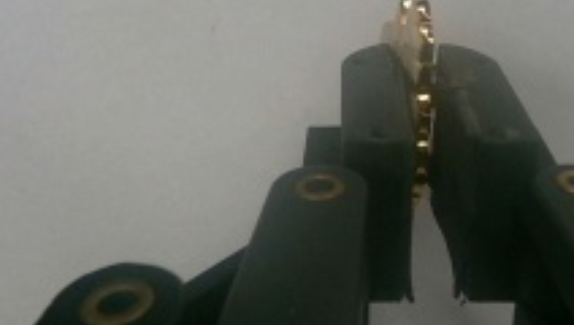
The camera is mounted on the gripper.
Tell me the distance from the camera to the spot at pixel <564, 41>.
Approx. 4.6 inches
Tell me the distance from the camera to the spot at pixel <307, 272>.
Approx. 2.4 inches
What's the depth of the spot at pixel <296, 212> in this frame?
Approx. 2.8 inches
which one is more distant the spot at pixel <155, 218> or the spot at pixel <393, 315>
The spot at pixel <155, 218>
